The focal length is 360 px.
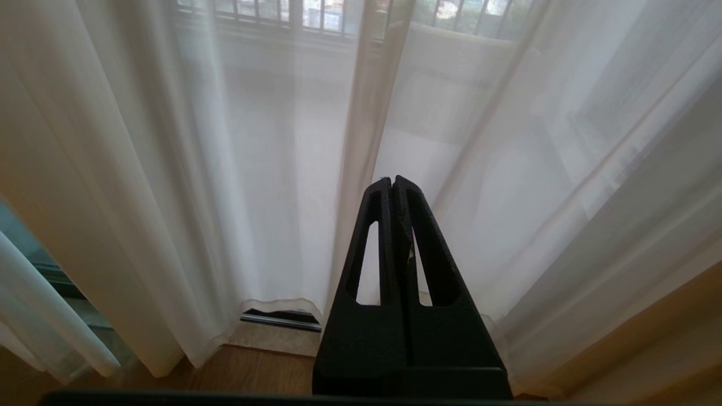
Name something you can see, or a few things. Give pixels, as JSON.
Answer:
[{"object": "wooden floor", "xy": [264, 366]}]

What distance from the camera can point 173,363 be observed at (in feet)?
3.201
